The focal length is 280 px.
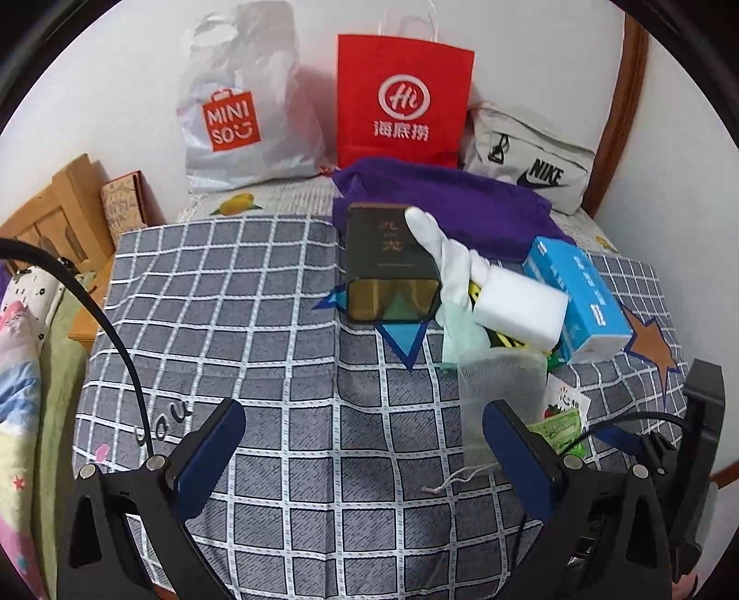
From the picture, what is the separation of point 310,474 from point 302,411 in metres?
0.049

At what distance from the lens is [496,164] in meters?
0.431

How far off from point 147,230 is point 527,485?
18.43 inches

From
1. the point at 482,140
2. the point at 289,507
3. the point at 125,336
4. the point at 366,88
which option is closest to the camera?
the point at 289,507

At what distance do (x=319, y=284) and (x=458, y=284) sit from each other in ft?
0.454

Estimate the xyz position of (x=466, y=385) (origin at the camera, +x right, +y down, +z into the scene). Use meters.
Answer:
(0.081, 0.051, 0.211)

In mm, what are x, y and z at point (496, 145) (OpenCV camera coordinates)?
(249, -330, 417)

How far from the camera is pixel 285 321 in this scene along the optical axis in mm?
261

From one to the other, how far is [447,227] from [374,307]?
148 mm

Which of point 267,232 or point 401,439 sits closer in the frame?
point 401,439

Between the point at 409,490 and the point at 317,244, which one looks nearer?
the point at 409,490

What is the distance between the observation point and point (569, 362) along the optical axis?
0.246 meters

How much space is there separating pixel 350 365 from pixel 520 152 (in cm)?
50.4

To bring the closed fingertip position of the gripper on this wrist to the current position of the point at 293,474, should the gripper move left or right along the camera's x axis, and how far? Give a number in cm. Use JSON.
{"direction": "left", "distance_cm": 5.1}

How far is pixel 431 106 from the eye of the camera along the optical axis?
1.212ft

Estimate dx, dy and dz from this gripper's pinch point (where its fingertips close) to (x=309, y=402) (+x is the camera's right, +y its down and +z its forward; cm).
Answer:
(-4.2, 2.8, 7.8)

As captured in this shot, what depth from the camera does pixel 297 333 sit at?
25.2 centimetres

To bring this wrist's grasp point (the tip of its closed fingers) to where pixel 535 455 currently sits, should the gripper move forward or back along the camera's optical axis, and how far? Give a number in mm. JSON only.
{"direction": "back", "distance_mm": 64}

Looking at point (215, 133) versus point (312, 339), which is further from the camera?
point (215, 133)

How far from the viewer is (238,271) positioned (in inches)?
11.66

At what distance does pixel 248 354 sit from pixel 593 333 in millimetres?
328

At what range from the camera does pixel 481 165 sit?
445 mm

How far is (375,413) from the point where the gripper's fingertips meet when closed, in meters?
0.093

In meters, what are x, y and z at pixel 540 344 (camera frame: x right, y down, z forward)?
(0.151, 0.020, 0.211)

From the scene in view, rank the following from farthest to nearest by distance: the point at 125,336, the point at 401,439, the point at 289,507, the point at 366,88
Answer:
the point at 366,88, the point at 125,336, the point at 401,439, the point at 289,507

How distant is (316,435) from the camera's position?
194 millimetres

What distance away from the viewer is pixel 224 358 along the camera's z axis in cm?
23.1
